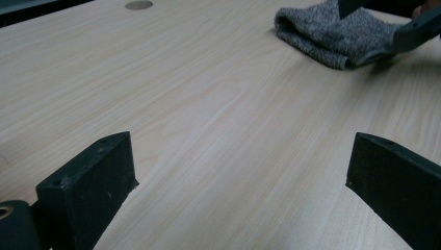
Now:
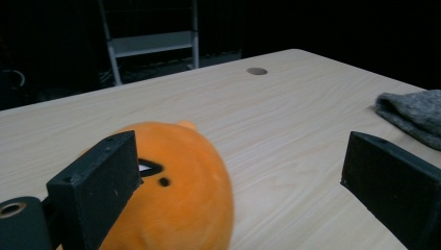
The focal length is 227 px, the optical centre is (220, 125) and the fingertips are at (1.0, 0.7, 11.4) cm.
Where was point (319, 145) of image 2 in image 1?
[202, 90]
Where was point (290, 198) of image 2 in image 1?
[148, 178]
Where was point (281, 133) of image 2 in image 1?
[154, 84]
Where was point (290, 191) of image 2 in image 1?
[150, 166]
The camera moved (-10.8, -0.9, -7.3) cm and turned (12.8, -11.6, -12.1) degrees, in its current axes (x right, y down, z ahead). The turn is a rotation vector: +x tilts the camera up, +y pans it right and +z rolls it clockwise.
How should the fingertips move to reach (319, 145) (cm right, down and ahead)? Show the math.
In image 1: (202, 90)
Lens distortion: small
Without the rotation = (202, 90) rotated by (-12.8, 11.6, 12.1) degrees = (250, 143)
Disparity in x = 250 − 319 = -69 px
Pixels from centre = 250 − 220 = 30 px
Depth = (focal length × move right − pixels from centre × move ahead) ÷ disparity = (227 × (-10.8) − 30 × (-7.3)) ÷ (-69) = (-2451.6 − (-219)) ÷ (-69) = -2232.6 ÷ (-69) = 32.4 cm
Right of the camera = (x − centre x) × depth ÷ focal length = (319 − 220) × 32.4 ÷ 227 = 14.1 cm
Down from the camera = (y − centre y) × depth ÷ focal length = (145 − 125) × 32.4 ÷ 227 = 2.9 cm
From the fingertips = (right, down, depth) − fingertips = (14.1, 2.9, 32.4) − (1.0, 0.7, 11.4) = (13.1, 2.2, 21.0) cm
Between the fingers? no
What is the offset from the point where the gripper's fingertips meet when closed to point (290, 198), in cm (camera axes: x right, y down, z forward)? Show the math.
In image 1: (148, 178)
Lens distortion: small
Without the rotation = (148, 178) rotated by (-12.8, 11.6, 12.1) degrees = (178, 219)
Disparity in x = 178 − 290 = -112 px
Pixels from centre = 178 − 220 = -42 px
Depth = (focal length × move right − pixels from centre × move ahead) ÷ disparity = (227 × (-10.8) − (-42) × (-7.3)) ÷ (-112) = (-2451.6 − 306.6) ÷ (-112) = -2758.2 ÷ (-112) = 24.6 cm
Right of the camera = (x − centre x) × depth ÷ focal length = (290 − 220) × 24.6 ÷ 227 = 7.6 cm
Down from the camera = (y − centre y) × depth ÷ focal length = (198 − 125) × 24.6 ÷ 227 = 7.9 cm
From the fingertips = (right, down, depth) − fingertips = (7.6, 7.9, 24.6) − (1.0, 0.7, 11.4) = (6.6, 7.2, 13.2) cm
Between the fingers? no
